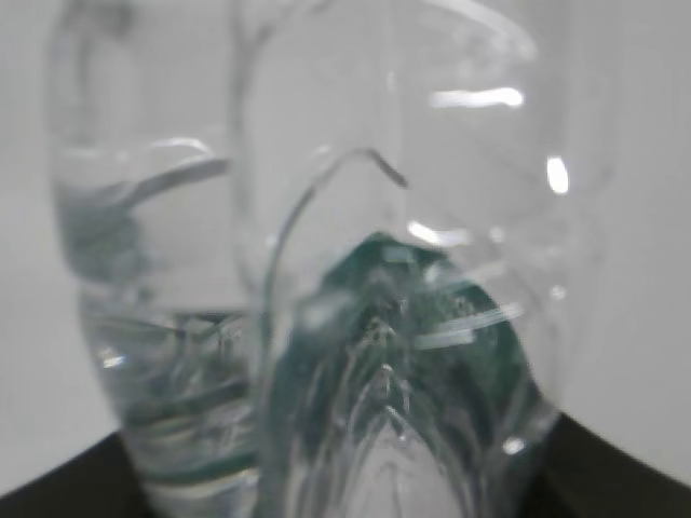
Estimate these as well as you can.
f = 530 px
Of the spot at pixel column 3, row 50 and the spot at pixel column 641, row 187, is the latter farther from the camera?
yes

Give me the depth of the spot at pixel column 24, row 346. (in cm) Round it.
Roughly 25 cm.

quick q: the spot at pixel column 75, row 201 farther from cam than the spot at pixel column 110, row 477?
yes

does the spot at pixel column 73, row 478 sit further than 20 cm away from the lens
no

